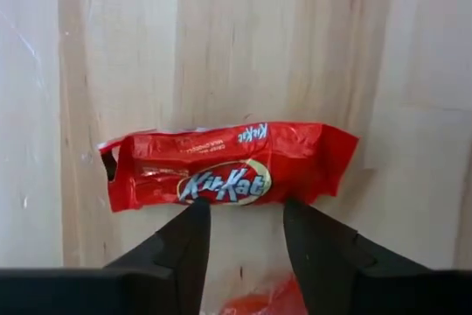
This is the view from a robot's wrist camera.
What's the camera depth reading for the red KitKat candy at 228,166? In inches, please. 3.9 inches
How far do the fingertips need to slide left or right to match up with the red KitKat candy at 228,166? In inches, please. left by 0.3 inches
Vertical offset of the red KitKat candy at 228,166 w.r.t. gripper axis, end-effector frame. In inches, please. up by 0.8 inches
